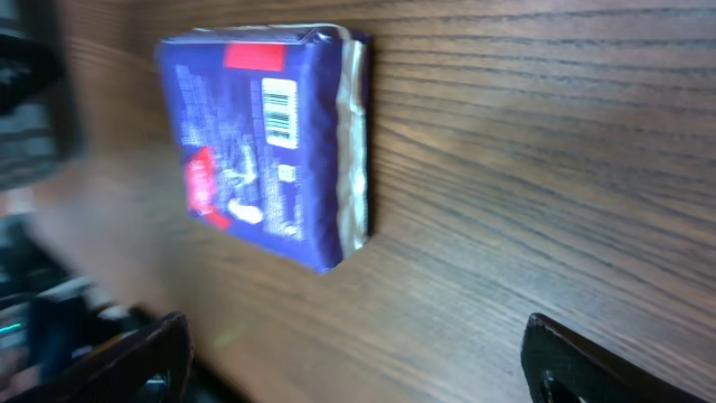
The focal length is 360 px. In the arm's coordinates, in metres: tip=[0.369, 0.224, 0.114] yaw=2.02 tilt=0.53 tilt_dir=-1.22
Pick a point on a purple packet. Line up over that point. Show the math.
Purple packet: at (266, 83)
Spot straight below the gripper: (472, 192)
Error right in the image ≈ -0.092 m
Error up in the image ≈ 0.055 m
Image right, in the arm's axes = (cos(yaw), sin(yaw)) = (cos(2.02), sin(2.02)) = (-0.434, 0.901)
Image up, in the arm's axes = (-sin(yaw), cos(yaw)) = (-0.901, -0.434)
Move = error right · image right + error up · image up = -0.092 · (-0.434, 0.901) + 0.055 · (-0.901, -0.434) = (-0.010, -0.107) m
Target = tip + move = (0.369, 0.224) + (-0.010, -0.107) = (0.359, 0.117) m
Distance to move = √((-0.010)² + (-0.107)²) = 0.107 m
Lined up already (within 0.02 m)? 0.107 ≥ 0.02, so no
